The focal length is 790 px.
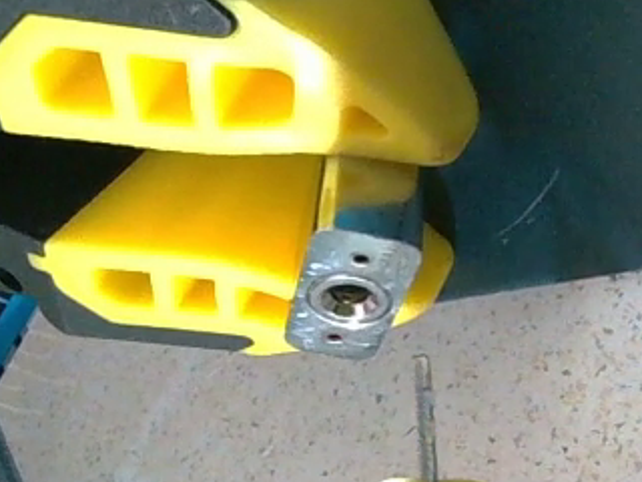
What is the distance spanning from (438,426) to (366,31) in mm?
227

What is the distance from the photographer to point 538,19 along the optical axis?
0.108 metres

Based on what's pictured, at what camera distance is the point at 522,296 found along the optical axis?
0.974 feet

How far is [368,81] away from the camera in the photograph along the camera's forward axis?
0.101 meters

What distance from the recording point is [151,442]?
451 millimetres

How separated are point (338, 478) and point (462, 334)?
8.2cm

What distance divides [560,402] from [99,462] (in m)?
0.313

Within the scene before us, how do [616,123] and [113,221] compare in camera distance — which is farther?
[113,221]

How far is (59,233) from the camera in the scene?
5.12 inches

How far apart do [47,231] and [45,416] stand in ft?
1.542

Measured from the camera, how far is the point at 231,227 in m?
0.131

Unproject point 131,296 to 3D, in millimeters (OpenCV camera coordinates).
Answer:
(-31, 9, 138)

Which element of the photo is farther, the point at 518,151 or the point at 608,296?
the point at 608,296

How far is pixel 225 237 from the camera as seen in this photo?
130 millimetres

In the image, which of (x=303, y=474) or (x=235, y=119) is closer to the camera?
(x=235, y=119)

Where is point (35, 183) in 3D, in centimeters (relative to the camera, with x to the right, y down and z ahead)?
(-4.7, -1.0, 13.7)

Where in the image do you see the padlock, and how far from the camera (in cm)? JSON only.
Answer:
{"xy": [358, 288], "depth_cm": 11.0}

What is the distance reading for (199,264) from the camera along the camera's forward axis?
128 mm

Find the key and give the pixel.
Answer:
(426, 434)
